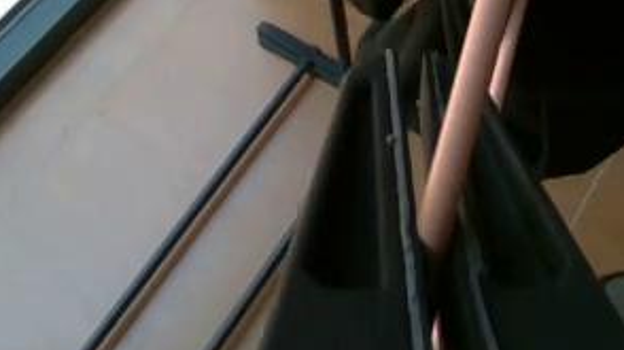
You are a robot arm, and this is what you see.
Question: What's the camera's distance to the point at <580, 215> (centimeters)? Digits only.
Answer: 108.9

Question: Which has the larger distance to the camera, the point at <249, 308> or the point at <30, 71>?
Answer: point at <30, 71>

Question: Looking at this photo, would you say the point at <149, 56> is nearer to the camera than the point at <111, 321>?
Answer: No

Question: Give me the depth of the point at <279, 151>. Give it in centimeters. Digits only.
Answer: 119.8

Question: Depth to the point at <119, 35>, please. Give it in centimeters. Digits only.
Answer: 134.3

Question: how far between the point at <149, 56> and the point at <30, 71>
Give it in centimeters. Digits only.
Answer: 22.9

